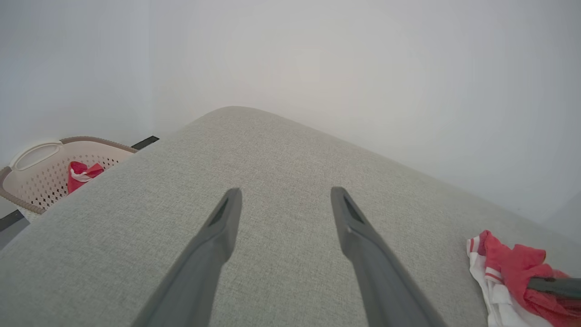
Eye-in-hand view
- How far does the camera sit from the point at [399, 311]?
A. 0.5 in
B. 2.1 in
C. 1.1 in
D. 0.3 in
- B.
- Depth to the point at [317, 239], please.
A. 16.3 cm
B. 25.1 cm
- B.
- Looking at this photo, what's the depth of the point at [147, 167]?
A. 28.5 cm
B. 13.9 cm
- A.
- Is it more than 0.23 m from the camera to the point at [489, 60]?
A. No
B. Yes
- B.
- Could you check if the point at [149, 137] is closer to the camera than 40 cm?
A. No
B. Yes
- A.
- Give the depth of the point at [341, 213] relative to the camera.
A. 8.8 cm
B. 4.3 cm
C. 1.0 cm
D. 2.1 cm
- A.
